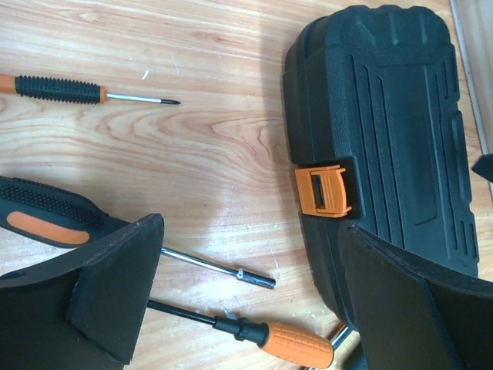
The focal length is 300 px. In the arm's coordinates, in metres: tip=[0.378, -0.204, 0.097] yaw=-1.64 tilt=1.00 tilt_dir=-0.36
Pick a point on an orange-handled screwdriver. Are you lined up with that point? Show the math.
Orange-handled screwdriver: pixel (40, 88)
Going straight down, the gripper lands at: (205, 217)
Offset right in the image ~ -0.105 m
Offset up in the image ~ 0.074 m
Image right, in the arm's axes = (cos(yaw), sin(yaw)) = (cos(-1.64), sin(-1.64)) = (-0.069, -0.998)
Image up, in the arm's axes = (-sin(yaw), cos(yaw)) = (0.998, -0.069)
Move = offset right * image right + offset up * image up = -0.105 * (-0.069, -0.998) + 0.074 * (0.998, -0.069) = (0.081, 0.100) m
Goal = tip + move = (0.378, -0.204) + (0.081, 0.100) = (0.459, -0.104) m
Length of the move = sqrt(0.081**2 + 0.100**2) = 0.129 m
Lined up (within 0.02 m)? 0.129 >= 0.02, so no
